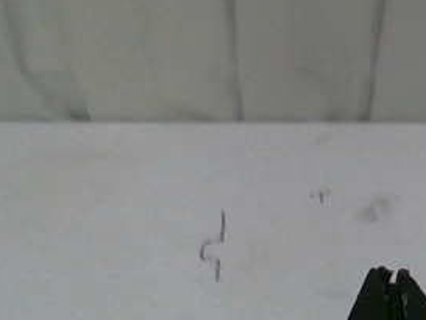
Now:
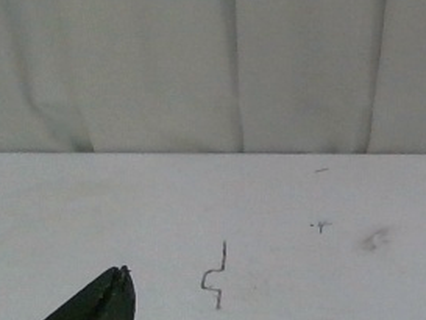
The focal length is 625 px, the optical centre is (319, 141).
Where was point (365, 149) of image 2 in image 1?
[367, 116]
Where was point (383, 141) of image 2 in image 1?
[385, 108]
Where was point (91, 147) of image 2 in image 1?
[86, 115]
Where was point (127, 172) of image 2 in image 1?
[124, 141]
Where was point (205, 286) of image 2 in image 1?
[203, 257]
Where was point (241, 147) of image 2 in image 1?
[240, 115]
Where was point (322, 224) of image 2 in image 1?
[323, 193]
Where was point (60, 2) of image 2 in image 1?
out of view
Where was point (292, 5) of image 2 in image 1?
out of view
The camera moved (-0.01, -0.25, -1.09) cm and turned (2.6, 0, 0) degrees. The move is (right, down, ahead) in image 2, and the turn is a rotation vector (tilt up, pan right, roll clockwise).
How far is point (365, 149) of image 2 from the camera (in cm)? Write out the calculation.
In image 1: (367, 116)
Lens distortion: small
Without the rotation = (367, 116) rotated by (-2.6, 0, 0) degrees = (367, 144)
Disparity in y = 144 - 149 = -5 px, too small to triangulate
Estimated depth ≈ 59.8 cm
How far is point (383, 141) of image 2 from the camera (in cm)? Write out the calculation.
In image 1: (385, 108)
Lens distortion: small
Without the rotation = (385, 108) rotated by (-2.6, 0, 0) degrees = (385, 136)
Disparity in y = 136 - 141 = -5 px, too small to triangulate
Estimated depth ≈ 58.8 cm
